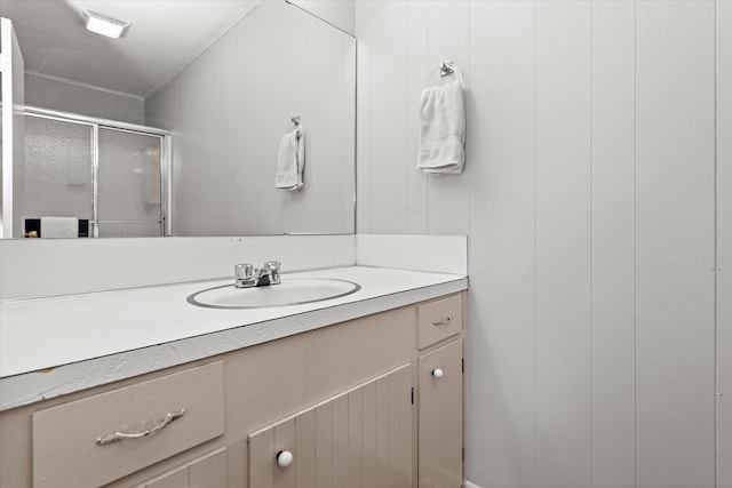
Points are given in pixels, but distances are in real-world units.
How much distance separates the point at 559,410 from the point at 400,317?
63 centimetres

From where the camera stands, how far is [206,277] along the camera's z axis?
4.26 feet

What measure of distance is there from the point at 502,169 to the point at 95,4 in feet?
4.29

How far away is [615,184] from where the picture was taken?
3.71 ft

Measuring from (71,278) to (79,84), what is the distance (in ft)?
1.73

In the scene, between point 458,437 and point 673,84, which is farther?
point 458,437

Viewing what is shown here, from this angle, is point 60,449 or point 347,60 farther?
point 347,60

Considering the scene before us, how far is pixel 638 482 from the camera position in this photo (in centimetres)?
111

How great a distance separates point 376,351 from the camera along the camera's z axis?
103cm

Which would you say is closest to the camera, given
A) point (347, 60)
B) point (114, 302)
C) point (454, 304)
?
point (114, 302)

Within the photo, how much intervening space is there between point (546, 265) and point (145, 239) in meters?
1.25

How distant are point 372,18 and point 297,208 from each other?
934mm

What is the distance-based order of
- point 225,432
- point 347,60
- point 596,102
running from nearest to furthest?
point 225,432, point 596,102, point 347,60

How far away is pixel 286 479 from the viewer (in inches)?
31.3

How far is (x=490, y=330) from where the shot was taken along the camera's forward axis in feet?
4.57

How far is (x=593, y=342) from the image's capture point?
46.6 inches

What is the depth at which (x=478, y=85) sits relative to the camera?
1397 millimetres

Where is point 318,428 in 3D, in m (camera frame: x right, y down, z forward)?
(-0.10, 0.41, 0.86)

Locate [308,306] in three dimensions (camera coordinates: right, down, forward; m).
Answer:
(-0.13, 0.14, 0.87)

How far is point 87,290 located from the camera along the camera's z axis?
1.04m

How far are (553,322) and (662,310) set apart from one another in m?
0.29

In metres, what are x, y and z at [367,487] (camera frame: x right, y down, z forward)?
(0.00, 0.62, 0.99)

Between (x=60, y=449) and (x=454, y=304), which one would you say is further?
(x=454, y=304)
